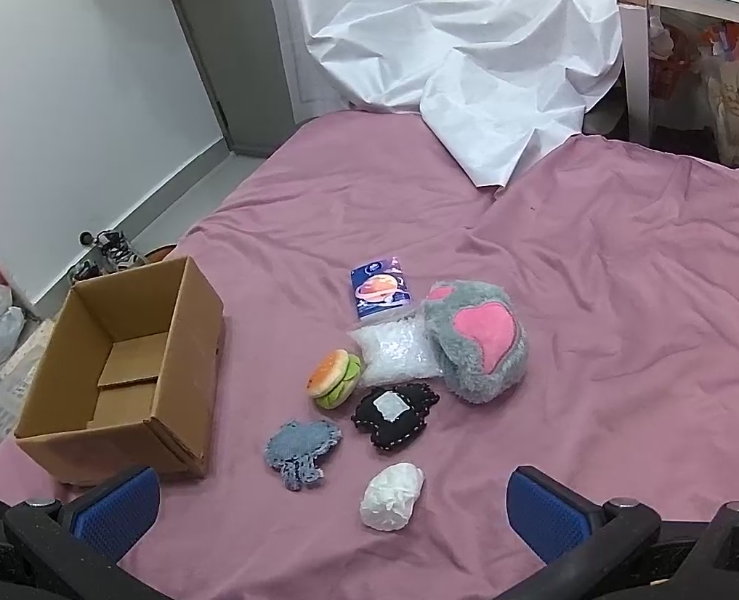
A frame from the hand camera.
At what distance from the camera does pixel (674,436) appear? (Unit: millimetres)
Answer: It's about 363 millimetres away.
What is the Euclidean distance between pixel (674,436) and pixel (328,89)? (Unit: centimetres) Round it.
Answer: Roughly 86 centimetres.
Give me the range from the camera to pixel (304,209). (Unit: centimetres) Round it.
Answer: Looks like 68 centimetres.
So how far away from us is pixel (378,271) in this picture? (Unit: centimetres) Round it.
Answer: About 54 centimetres from the camera.
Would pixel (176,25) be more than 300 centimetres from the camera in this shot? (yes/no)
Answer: No
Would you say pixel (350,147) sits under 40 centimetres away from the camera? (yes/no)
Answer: No
